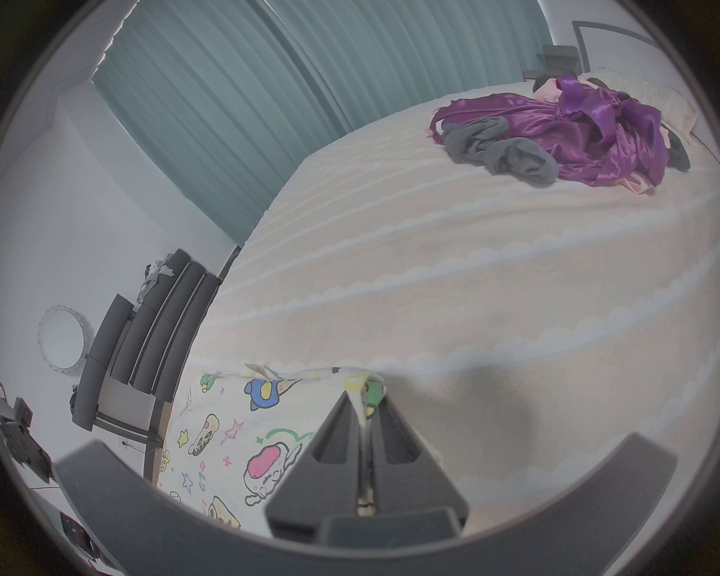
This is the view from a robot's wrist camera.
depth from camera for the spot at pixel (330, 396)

8.9 cm

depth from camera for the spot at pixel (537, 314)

9.7 cm

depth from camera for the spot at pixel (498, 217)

15.3 cm

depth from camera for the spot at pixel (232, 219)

168.7 cm

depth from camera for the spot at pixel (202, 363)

25.8 cm

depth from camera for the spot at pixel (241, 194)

148.7 cm

